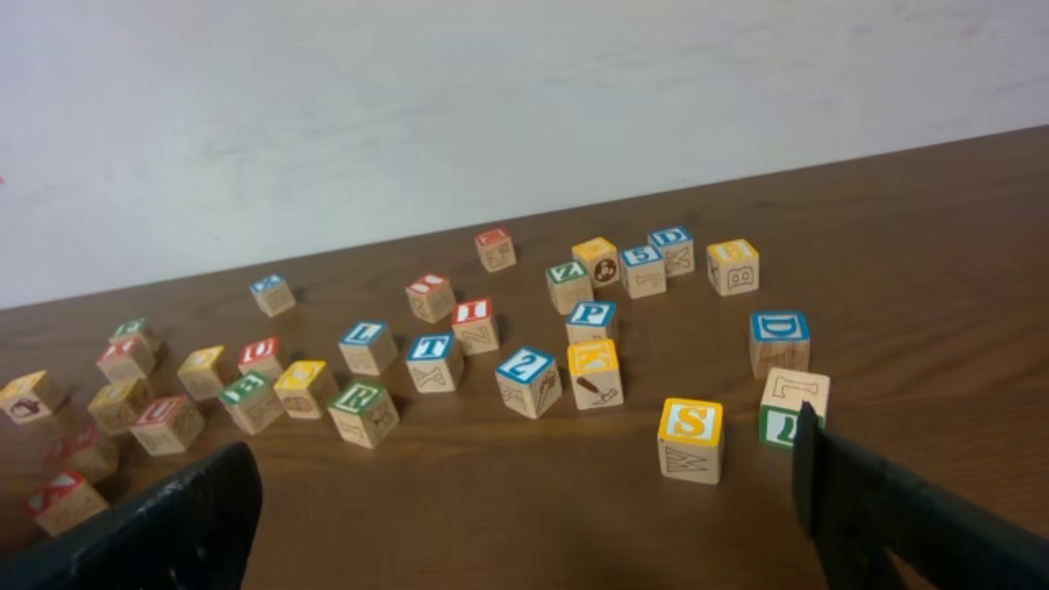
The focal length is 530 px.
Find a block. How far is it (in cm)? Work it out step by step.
Pixel: (690, 440)
Opposite edges: (686, 479), (695, 400)
Size in pixels = sqrt((695 - 686)^2 + (479 - 400)^2) = 80 px
Physical size ≈ 4.2 cm
Depth = focal length * physical size / size in pixels = 530 * 4.2 / 80 = 27.8 cm
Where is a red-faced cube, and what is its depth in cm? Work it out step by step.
Pixel: (476, 328)
Opposite edges: (469, 301), (480, 351)
Size in pixels = sqrt((480 - 469)^2 + (351 - 301)^2) = 51 px
Physical size ≈ 4.0 cm
Depth = focal length * physical size / size in pixels = 530 * 4.0 / 51 = 41.6 cm
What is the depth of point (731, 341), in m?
0.37
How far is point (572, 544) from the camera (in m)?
0.27
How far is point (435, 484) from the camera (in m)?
0.32
